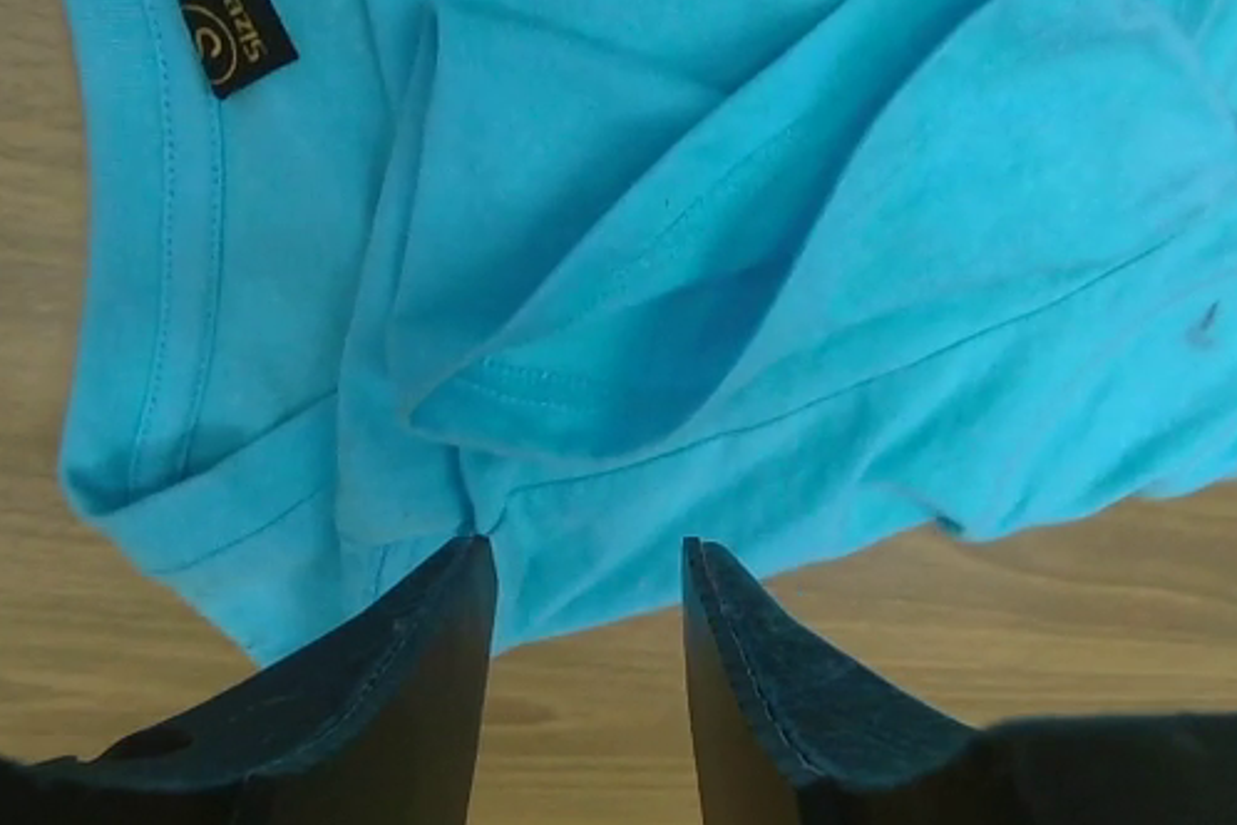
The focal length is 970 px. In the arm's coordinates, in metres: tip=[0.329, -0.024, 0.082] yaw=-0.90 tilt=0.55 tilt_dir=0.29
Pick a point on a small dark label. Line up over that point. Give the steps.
Small dark label: at (234, 26)
Going straight down, the gripper lands at: (539, 440)
Gap right in the image ≈ -0.048 m
Gap up in the image ≈ 0.078 m
Image right, in the arm's axes = (cos(yaw), sin(yaw)) = (cos(-0.90), sin(-0.90)) = (0.622, -0.783)
Image up, in the arm's axes = (-sin(yaw), cos(yaw)) = (0.783, 0.622)
Move = gap right * image right + gap up * image up = -0.048 * (0.622, -0.783) + 0.078 * (0.783, 0.622) = (0.031, 0.086) m
Goal = tip + move = (0.329, -0.024) + (0.031, 0.086) = (0.360, 0.062) m
Length of the move = sqrt(0.031^2 + 0.086^2) = 0.091 m
Lined up to begin with (within 0.02 m)? 0.091 >= 0.02, so no
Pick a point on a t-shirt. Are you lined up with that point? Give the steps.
T-shirt: at (793, 202)
Going straight down, the gripper lands at: (539, 440)
Gap right in the image ≈ 0.051 m
Gap up in the image ≈ 0.045 m
Image right, in the arm's axes = (cos(yaw), sin(yaw)) = (cos(-0.90), sin(-0.90)) = (0.622, -0.783)
Image up, in the arm's axes = (-sin(yaw), cos(yaw)) = (0.783, 0.622)
Move = gap right * image right + gap up * image up = 0.051 * (0.622, -0.783) + 0.045 * (0.783, 0.622) = (0.067, -0.012) m
Goal = tip + move = (0.329, -0.024) + (0.067, -0.012) = (0.396, -0.036) m
Length of the move = sqrt(0.067^2 + (-0.012)^2) = 0.068 m
Lined up (within 0.02 m)? 0.068 >= 0.02, so no
